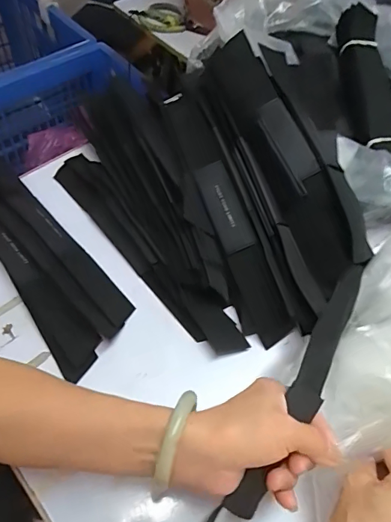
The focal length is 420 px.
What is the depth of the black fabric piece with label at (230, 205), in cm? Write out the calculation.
Edges: (175, 95), (275, 342)
Physical size: about 29.3 cm
Size in the image = sqrt((275 - 175)^2 + (342 - 95)^2) = 266 px
Distance = focal length * physical size / size in the image = 420 * 29.3 / 266 = 46.3 cm
